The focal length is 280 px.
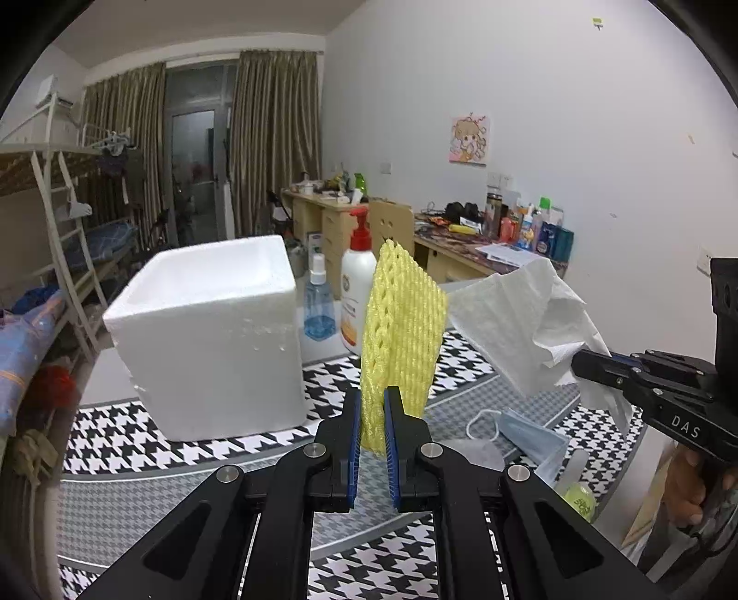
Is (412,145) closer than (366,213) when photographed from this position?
No

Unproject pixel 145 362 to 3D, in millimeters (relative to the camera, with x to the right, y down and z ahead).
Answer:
(-189, 35, 182)

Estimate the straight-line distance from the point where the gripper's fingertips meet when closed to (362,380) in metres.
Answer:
0.01

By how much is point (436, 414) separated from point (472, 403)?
0.173 ft

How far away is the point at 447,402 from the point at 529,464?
127 millimetres

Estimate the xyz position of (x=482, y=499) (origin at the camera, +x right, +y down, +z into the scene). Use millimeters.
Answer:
(30, 48, 62)

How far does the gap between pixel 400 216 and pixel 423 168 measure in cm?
91.1

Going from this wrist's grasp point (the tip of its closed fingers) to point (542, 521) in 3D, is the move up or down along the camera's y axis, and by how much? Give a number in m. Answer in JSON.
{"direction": "down", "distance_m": 0.016}

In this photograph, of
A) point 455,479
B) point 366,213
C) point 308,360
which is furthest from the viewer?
point 308,360

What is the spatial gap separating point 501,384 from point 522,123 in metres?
1.37

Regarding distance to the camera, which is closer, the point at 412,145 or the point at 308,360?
the point at 308,360

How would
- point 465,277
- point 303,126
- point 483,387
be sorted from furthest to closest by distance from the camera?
point 303,126
point 465,277
point 483,387

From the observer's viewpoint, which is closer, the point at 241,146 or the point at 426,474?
the point at 426,474

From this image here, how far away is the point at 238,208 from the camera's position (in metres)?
3.07

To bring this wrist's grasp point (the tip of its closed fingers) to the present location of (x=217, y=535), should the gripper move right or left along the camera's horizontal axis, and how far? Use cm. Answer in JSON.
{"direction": "left", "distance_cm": 3.4}

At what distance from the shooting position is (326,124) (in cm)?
293.5

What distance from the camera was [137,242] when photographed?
8.059ft

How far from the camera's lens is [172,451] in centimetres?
22.5

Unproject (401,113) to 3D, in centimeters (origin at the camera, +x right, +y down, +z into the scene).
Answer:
(22.9, -159.8, 175.6)

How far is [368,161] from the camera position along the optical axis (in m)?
2.32

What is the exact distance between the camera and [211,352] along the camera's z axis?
203 millimetres

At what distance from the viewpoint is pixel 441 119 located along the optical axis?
4.735 ft

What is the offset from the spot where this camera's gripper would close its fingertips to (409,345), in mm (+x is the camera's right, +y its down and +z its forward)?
(20, -23, 13)

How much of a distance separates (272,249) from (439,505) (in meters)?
0.29

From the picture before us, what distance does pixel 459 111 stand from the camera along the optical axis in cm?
130.3

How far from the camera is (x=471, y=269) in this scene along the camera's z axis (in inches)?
35.69

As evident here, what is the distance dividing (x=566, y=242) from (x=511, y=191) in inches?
15.39
